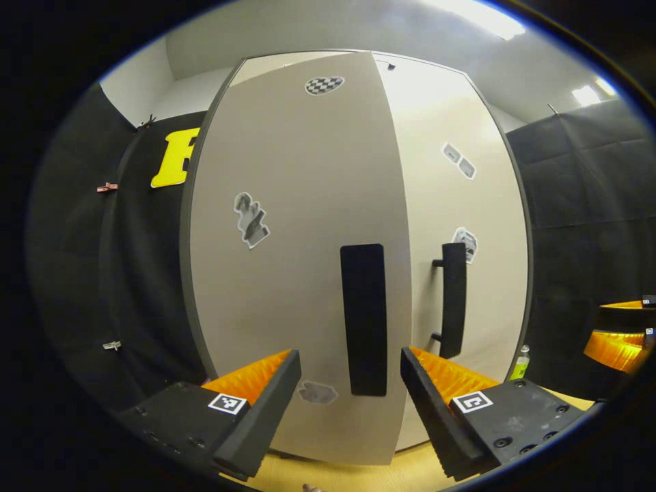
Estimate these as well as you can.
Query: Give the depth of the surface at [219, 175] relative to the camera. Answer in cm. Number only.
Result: 22.1
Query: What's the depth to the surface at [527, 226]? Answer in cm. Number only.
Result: 23.9
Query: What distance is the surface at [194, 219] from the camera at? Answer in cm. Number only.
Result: 22.7
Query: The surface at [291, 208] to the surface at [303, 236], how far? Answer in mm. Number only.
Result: 32
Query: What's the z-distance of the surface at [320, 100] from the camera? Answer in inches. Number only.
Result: 7.5
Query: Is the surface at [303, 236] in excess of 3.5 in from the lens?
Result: Yes
